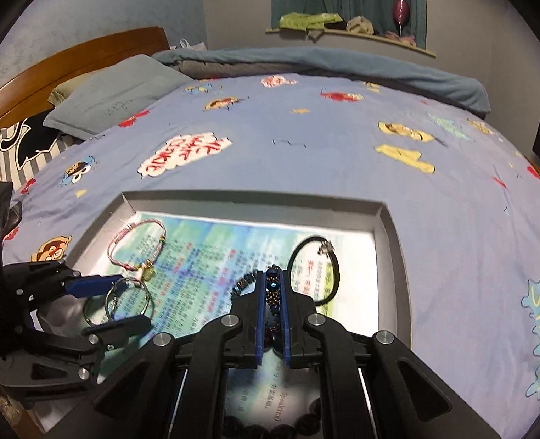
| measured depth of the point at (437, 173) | 24.7 centimetres |
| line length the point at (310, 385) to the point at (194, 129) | 47.2 centimetres |
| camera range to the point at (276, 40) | 157.1 centimetres |
